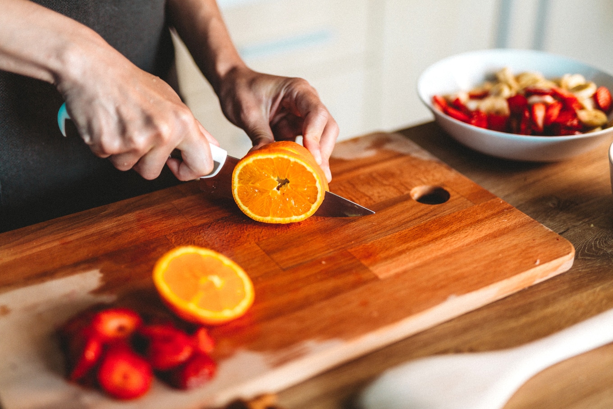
Q: Find the distance between the white knife handle at (214,149) and the camera. Use centimetres. Number only.
A: 65.2
Q: How far away from the viewer does the halved orange at (202,285) sit, in centimetres? Number only.
A: 54.8
Q: What's the camera depth reading for the strawberry slice pile at (134,352), in centimetres? Number only.
A: 51.1
Q: Report the depth value at the knife at (224,181). Use centimetres. Number only.
A: 68.5
Q: Can you tell if the red strawberry piece at (124,373) is more than 24 cm away from the camera?
A: Yep
Q: Say the depth of the spot at (163,144). Use centimetres. Number only.
A: 60.2
